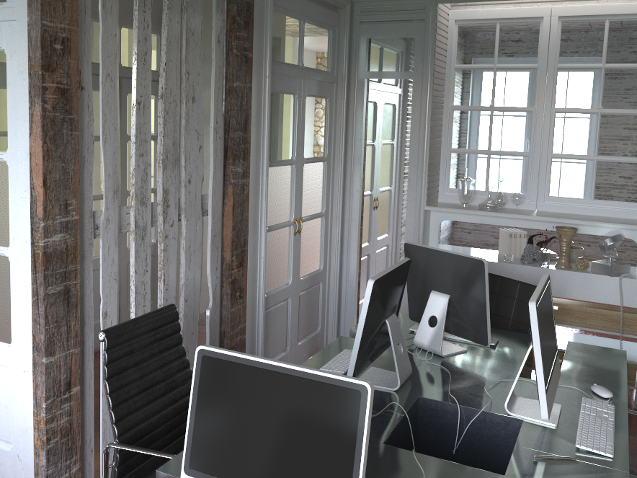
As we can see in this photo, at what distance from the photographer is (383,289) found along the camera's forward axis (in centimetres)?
252

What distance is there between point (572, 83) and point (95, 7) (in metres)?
3.44

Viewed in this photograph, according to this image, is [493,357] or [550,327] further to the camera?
[493,357]

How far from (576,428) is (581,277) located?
217 cm

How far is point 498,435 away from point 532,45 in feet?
10.2

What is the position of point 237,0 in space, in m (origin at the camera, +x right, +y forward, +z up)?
(-0.43, 3.31, 1.27)

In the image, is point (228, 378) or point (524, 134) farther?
point (524, 134)

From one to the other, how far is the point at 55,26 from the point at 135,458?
161 cm

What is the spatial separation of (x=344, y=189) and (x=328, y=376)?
350 cm

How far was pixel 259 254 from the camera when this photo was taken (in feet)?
12.6

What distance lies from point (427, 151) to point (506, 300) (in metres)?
1.33

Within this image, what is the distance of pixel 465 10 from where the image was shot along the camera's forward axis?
4672mm

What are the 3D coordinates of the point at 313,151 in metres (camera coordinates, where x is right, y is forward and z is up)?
(-0.04, 4.49, 0.62)

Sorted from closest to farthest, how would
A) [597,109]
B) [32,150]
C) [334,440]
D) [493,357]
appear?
1. [334,440]
2. [32,150]
3. [493,357]
4. [597,109]

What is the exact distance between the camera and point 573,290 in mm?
4354

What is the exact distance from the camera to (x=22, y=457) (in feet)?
9.85

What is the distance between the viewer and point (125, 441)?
7.68 feet

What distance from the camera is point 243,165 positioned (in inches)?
140

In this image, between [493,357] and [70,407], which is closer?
[70,407]

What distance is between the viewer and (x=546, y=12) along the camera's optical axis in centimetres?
444

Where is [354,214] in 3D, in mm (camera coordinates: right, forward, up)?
(282, 4945, 192)

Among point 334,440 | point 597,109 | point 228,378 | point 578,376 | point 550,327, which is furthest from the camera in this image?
point 597,109

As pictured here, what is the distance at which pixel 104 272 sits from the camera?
274 cm
